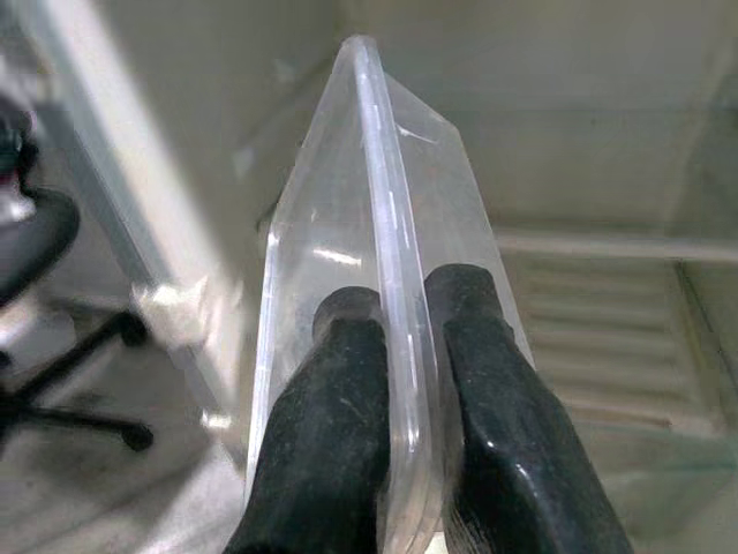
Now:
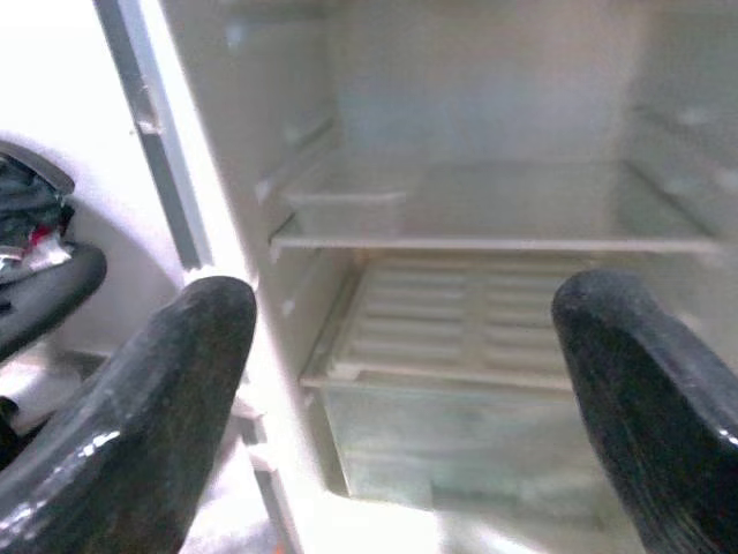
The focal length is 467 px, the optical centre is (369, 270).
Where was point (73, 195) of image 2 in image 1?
[34, 132]
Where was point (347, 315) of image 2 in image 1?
hidden
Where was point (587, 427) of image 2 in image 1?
on the gripper
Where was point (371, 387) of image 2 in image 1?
hidden
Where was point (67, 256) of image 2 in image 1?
[29, 211]
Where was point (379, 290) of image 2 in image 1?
hidden
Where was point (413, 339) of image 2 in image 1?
hidden
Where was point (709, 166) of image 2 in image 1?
out of view
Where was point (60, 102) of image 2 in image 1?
out of view
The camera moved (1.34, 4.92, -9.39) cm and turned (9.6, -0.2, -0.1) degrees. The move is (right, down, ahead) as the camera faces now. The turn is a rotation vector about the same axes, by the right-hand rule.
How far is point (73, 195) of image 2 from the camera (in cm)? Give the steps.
Match in image 1: (34, 132)
Lens distortion: small
Corrected for the turn = (34, 132) rotated by (-9.6, 0.2, 0.1) degrees = (48, 213)
Shift in x = 48 - 73 = -25 px
Pixels from centre = 48 - 369 = -321 px
Depth = (focal length * move right - pixels from centre * move ahead) / shift = (467 * 1.34 - (-321) * (-9.39)) / (-25) = (625.78 - 3014.19) / (-25) = -2388.41 / (-25) = 95.5 cm
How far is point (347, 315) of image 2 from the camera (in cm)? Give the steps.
Match in image 1: hidden, so can't triangulate
Depth by eye: about 57.9 cm
